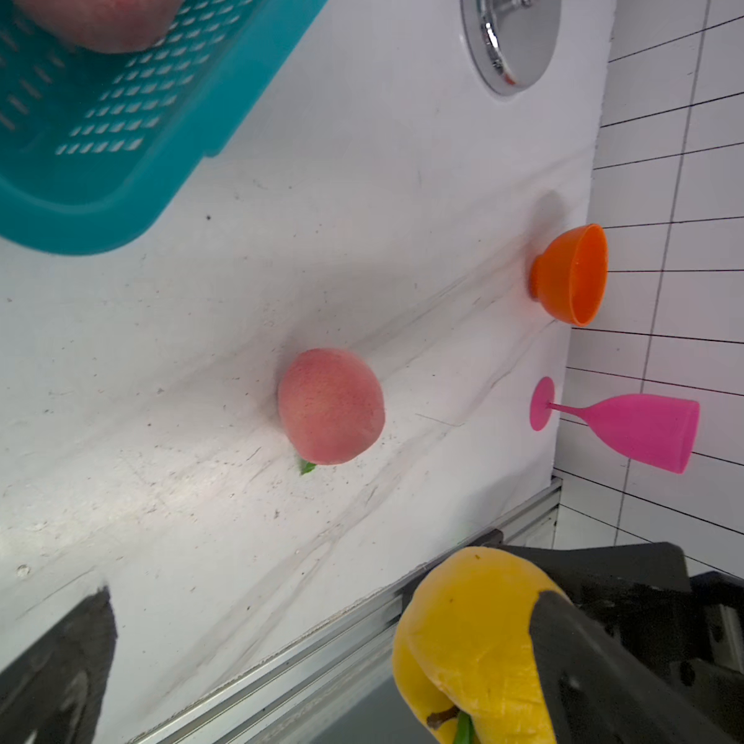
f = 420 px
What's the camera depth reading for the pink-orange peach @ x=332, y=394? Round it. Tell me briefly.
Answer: Close to 10 in.
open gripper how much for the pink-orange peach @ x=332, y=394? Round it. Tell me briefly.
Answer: Somewhere near 3 in.
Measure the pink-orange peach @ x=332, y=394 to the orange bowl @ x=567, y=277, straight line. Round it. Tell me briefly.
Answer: Somewhere around 14 in.
